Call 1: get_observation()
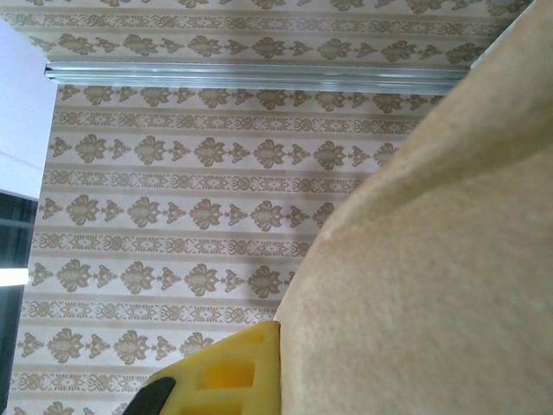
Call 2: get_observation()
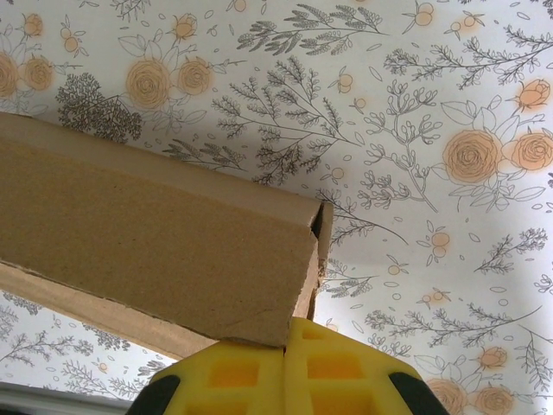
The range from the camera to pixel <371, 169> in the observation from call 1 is 756 millimeters.
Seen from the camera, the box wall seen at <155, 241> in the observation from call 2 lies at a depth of 98 millimeters.
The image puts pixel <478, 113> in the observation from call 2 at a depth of 239 millimeters.
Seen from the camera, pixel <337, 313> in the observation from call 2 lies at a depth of 284 millimeters.
